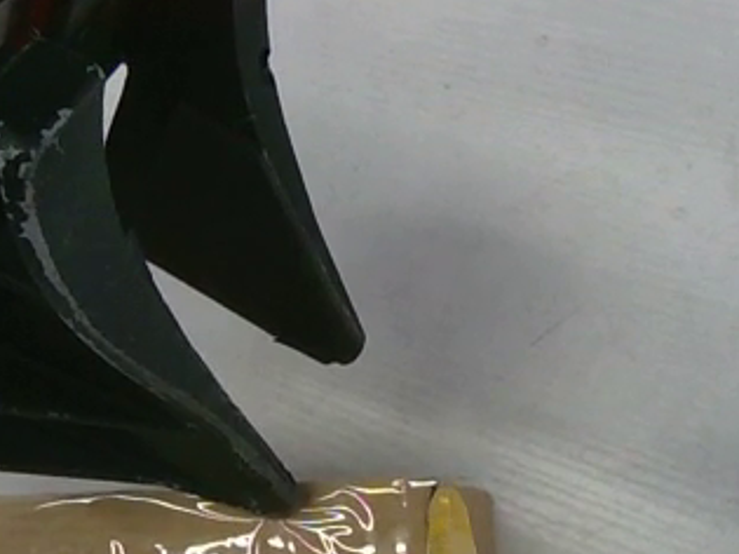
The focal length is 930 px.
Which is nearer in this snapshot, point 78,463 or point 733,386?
point 78,463

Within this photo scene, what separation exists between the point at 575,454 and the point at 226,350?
0.127 metres

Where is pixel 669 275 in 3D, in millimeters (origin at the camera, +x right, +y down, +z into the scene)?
(98, 0, 294)

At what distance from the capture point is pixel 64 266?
0.141 metres

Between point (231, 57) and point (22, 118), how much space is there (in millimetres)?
69

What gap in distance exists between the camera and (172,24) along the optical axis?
0.187 meters

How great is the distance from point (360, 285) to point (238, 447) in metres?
0.141

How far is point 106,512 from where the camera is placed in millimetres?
219

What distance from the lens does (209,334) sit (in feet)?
1.094

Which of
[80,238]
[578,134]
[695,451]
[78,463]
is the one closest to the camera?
[80,238]

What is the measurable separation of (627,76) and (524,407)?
12.2cm

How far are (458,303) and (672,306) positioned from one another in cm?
7.0

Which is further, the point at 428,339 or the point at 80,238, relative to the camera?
the point at 428,339

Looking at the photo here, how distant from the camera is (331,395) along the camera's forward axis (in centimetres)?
31.4

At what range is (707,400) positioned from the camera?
10.98 inches

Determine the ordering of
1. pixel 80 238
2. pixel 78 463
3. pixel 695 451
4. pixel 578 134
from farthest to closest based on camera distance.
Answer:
pixel 578 134 > pixel 695 451 > pixel 78 463 > pixel 80 238

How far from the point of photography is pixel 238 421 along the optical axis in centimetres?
18.7

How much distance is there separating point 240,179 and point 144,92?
0.027m

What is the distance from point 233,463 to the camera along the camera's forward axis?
7.54 inches

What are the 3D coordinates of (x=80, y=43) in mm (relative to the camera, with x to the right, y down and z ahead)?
(-48, -39, 158)

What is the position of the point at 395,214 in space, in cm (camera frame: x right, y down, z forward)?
(1.0, -2.2, 32.8)

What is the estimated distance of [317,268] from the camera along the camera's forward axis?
0.725 ft

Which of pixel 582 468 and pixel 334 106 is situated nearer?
pixel 582 468
